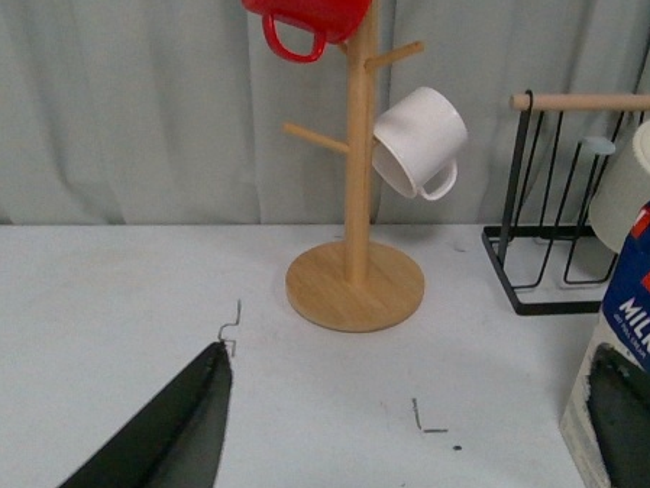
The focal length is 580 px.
the cup at (421, 133) width (real)	0.086 m
